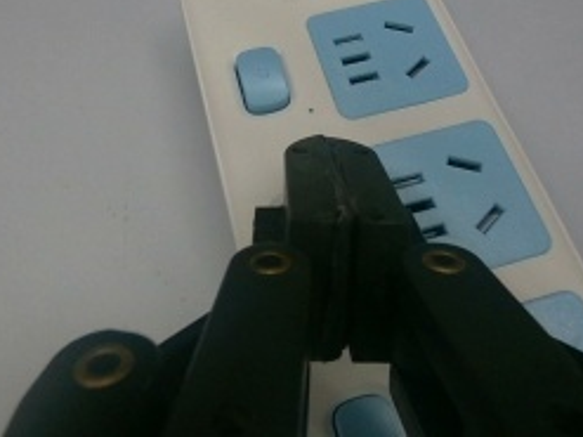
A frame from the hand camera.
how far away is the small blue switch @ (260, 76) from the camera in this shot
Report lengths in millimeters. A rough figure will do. Approx. 128 mm.
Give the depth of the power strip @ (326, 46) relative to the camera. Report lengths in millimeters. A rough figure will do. Approx. 134 mm.
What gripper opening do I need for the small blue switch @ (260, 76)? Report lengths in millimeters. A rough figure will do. Approx. 12 mm.
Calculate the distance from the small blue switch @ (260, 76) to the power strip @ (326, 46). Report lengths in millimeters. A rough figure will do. Approx. 20 mm.
